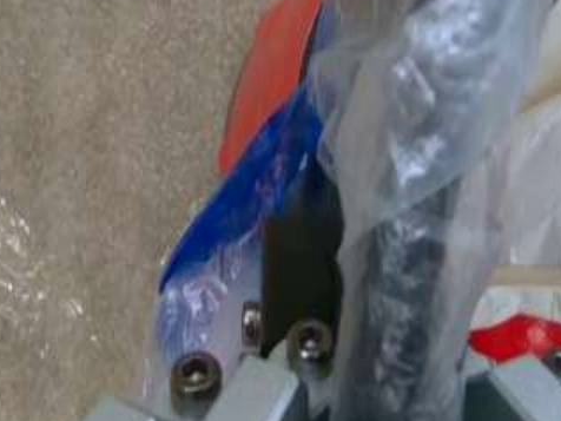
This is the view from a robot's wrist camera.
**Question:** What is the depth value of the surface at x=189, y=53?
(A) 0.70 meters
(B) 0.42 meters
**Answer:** B

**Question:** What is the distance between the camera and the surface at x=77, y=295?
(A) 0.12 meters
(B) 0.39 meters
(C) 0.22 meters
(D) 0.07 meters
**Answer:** B

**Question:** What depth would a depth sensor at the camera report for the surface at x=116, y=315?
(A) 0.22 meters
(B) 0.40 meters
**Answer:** B

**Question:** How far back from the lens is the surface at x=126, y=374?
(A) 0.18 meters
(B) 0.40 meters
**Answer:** B

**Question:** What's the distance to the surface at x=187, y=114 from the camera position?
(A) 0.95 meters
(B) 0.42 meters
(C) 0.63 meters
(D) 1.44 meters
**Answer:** B

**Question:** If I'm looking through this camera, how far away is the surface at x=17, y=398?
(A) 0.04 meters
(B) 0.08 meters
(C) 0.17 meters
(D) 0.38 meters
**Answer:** D

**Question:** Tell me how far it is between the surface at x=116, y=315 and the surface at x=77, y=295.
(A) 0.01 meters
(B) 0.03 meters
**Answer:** B

